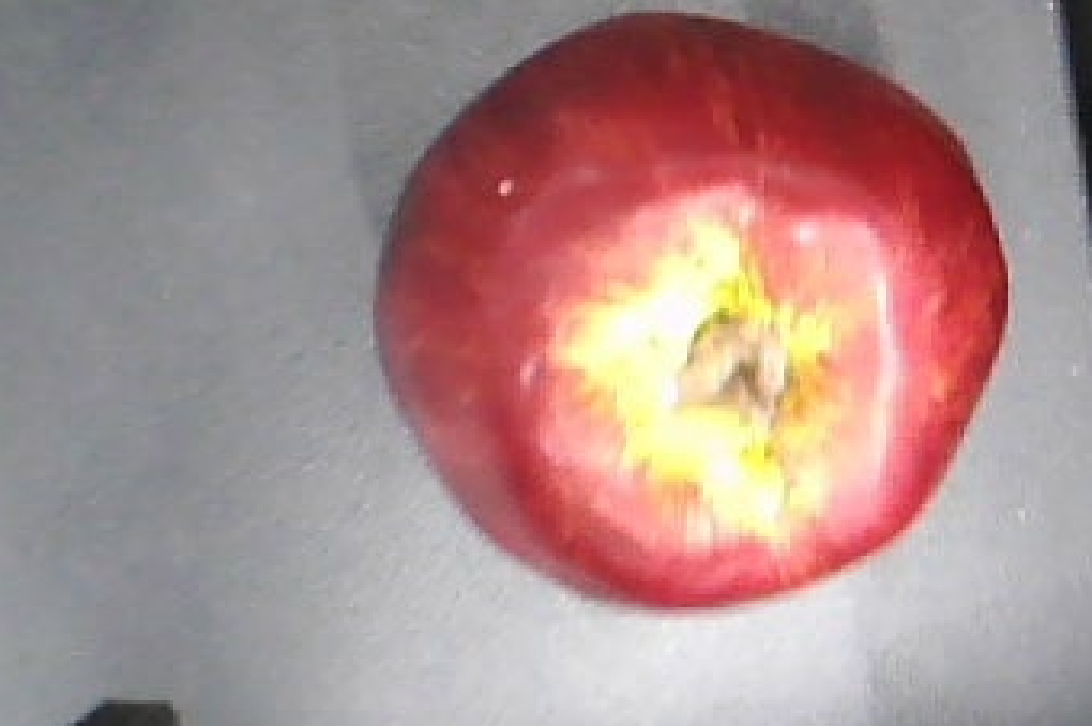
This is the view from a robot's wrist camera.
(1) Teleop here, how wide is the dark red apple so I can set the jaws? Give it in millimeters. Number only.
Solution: 69
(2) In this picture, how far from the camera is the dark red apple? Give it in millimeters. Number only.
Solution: 168
